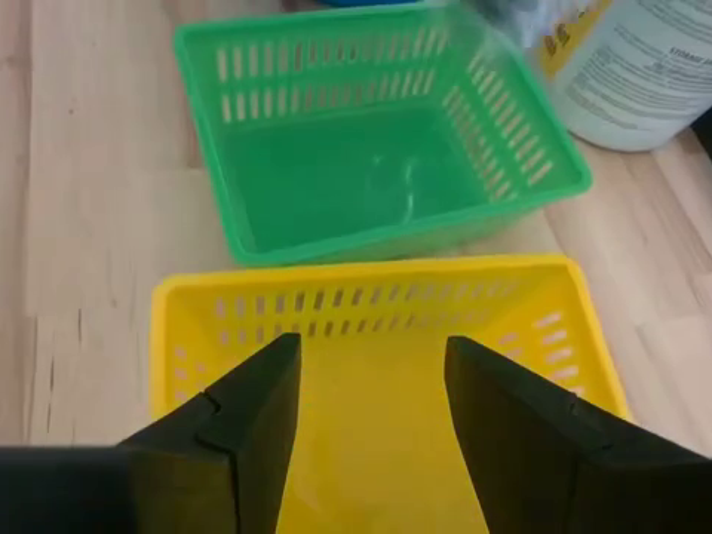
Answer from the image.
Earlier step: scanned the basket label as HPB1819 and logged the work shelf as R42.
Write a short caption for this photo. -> Gripper above two plastic baskets
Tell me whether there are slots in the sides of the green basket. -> Yes, the green basket has slots in its sides.
camera to the spot at (395, 436) longer than camera to the spot at (278, 442)? Reply YES or NO. -> YES
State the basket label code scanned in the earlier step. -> The basket label code was HPB1819.
How far is the spot at (278, 442) to the yellow bin at (371, 321), in inches? -> 5
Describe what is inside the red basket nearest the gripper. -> The basket nearest the gripper is yellow, not red, and no objects can be seen in it.
